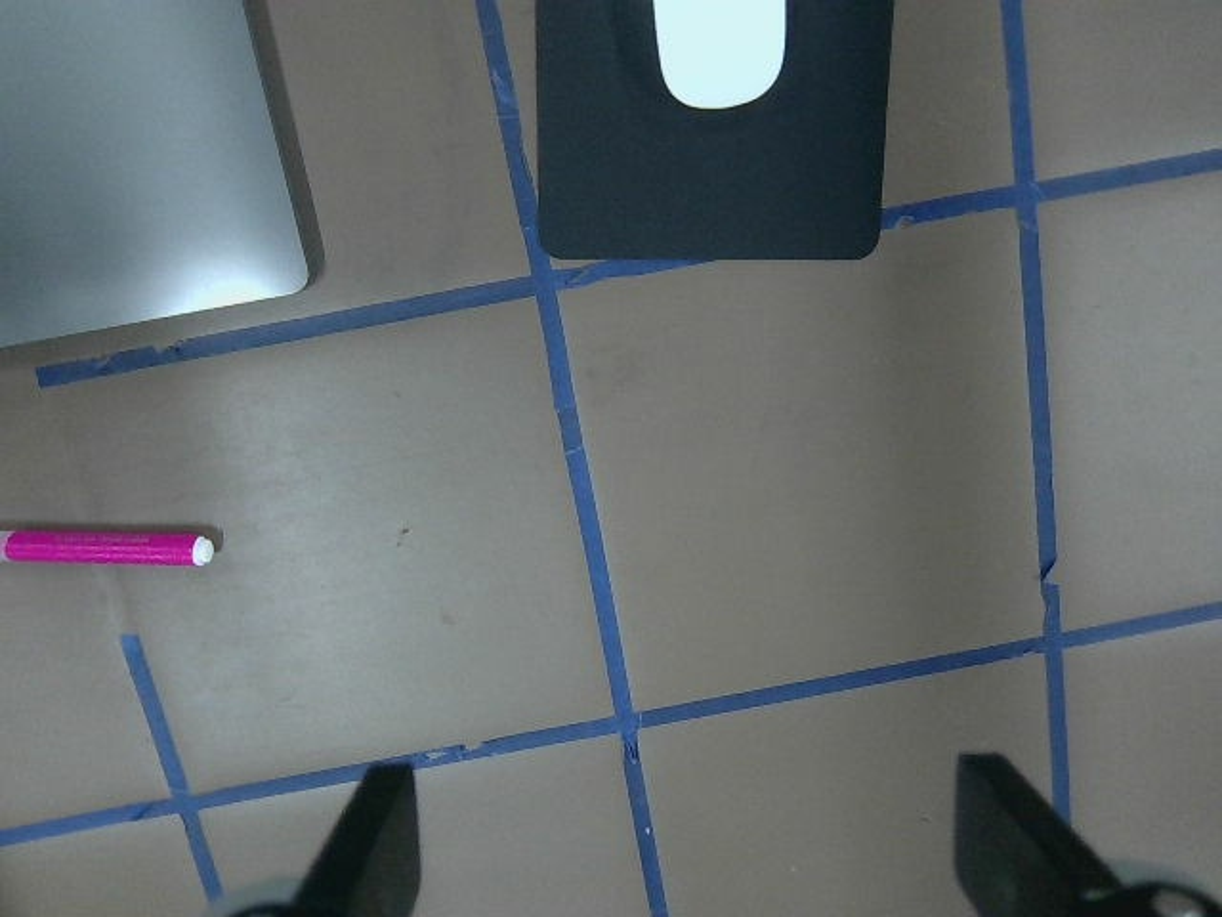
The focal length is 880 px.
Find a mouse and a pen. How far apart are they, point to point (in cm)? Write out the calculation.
Mouse: pixel (724, 50), depth: about 39.2 cm
Pen: pixel (107, 551), depth: about 44.0 cm
Offset in the image plane: about 37.9 cm
Depth offset = 44.0 - 39.2 = 4.8 cm
Distance = sqrt(offset in the image plane^2 + depth offset^2) = sqrt(37.9^2 + 4.8^2) = 38.2 cm
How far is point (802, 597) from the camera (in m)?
0.474
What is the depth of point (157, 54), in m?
0.394
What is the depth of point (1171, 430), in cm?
46.2
